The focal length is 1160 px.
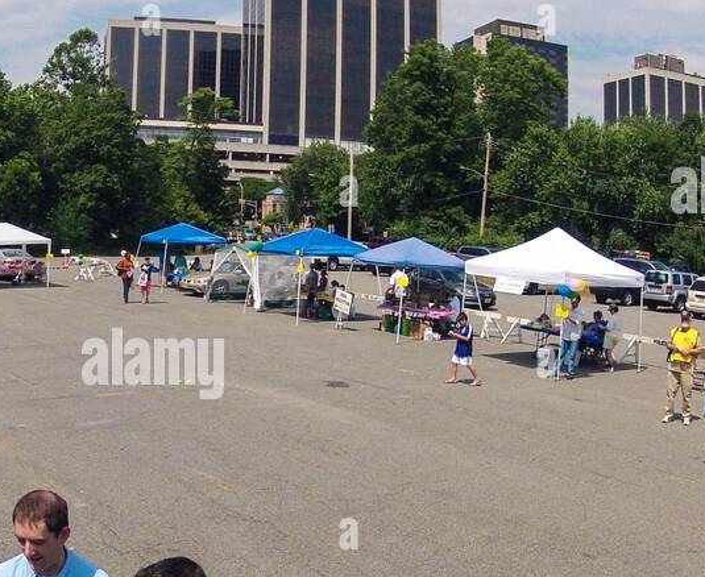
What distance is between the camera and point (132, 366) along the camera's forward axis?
21285mm

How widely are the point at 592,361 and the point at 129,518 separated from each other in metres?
17.5

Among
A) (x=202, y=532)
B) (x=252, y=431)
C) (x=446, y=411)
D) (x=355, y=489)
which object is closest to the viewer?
(x=202, y=532)

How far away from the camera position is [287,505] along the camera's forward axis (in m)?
11.7

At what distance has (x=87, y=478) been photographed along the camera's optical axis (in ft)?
40.3

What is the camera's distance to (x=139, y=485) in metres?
12.1

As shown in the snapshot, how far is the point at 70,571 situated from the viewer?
4376 mm

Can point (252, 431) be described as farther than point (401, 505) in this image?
Yes

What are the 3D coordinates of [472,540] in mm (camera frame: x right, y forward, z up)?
(1097, 10834, -2333)

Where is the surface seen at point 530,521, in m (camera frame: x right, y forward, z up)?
(1.73, 11.65, -2.30)

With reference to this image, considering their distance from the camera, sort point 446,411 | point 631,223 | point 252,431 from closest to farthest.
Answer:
1. point 252,431
2. point 446,411
3. point 631,223

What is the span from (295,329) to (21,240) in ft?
53.3

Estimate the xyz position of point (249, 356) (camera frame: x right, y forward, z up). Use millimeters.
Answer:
(-2134, 24165, -1409)

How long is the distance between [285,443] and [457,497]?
3.11 meters

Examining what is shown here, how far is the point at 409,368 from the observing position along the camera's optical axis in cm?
2392

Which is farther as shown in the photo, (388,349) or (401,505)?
(388,349)

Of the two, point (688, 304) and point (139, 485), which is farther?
point (688, 304)

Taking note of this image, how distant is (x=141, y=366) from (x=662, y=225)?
2245 inches

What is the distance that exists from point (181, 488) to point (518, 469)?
4252mm

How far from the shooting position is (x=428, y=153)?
3268 inches

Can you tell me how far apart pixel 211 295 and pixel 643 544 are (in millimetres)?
30224

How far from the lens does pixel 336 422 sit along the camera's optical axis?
54.8 feet

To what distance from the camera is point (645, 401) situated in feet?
69.8
